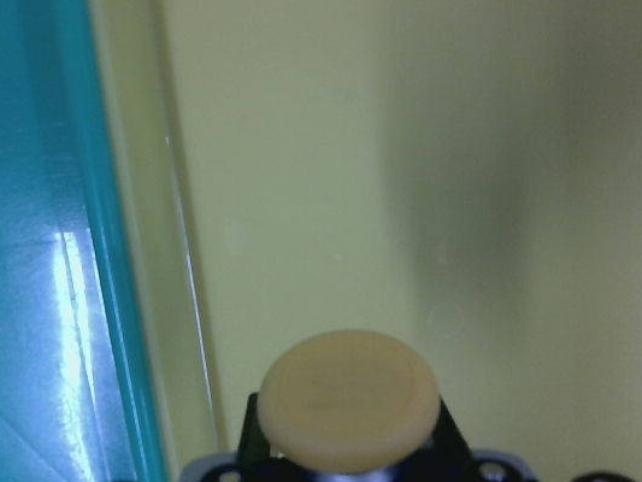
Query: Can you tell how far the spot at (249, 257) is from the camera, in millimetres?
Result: around 240 millimetres
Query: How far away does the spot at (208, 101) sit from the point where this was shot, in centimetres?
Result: around 22.7 centimetres
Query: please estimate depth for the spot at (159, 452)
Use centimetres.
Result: around 22.1 centimetres
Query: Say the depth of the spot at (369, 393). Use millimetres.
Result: around 124 millimetres
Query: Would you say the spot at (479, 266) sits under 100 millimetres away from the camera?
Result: nope
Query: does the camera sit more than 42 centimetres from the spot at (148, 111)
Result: nope
